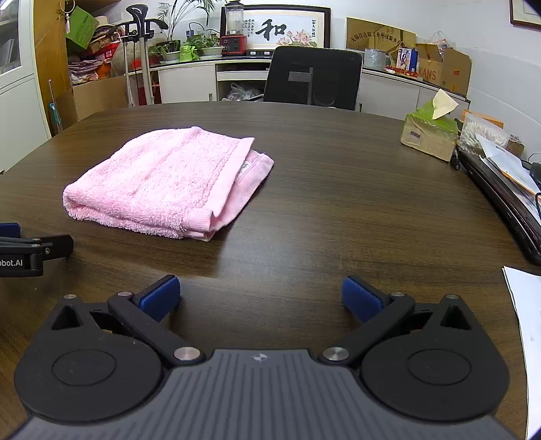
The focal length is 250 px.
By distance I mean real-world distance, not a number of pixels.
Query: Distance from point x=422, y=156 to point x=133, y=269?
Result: Best guess: 41.4 cm.
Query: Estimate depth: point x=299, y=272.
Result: Somewhere near 16.7 cm.
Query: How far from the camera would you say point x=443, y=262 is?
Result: Its depth is about 16.9 cm.
